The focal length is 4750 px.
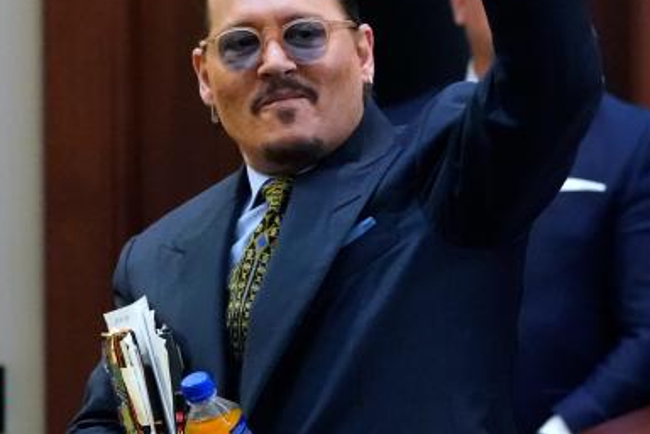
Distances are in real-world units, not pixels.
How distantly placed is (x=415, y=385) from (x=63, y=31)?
4.44 m

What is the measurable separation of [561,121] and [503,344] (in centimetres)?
49

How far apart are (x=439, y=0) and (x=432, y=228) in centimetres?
388

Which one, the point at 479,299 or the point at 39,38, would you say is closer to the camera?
the point at 479,299

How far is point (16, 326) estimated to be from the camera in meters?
9.84

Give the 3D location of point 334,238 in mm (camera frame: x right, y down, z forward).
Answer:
(11, 25, 5524)

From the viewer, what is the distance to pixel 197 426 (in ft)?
17.7

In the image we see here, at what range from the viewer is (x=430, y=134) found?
18.4 ft

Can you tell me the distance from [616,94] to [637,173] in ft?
3.55

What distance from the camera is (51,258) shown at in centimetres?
976

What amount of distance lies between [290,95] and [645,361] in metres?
2.80

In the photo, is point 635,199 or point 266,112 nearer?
point 266,112

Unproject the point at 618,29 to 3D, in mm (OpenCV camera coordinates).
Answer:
(602, -383, 9736)

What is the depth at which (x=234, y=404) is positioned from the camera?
17.9ft

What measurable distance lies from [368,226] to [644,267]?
3107 mm

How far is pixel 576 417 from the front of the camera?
27.4ft

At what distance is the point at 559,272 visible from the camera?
28.4 ft

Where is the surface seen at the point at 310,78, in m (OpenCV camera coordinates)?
(-0.02, -0.17, 5.79)

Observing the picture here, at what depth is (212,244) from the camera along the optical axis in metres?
5.90

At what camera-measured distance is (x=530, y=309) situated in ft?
28.4
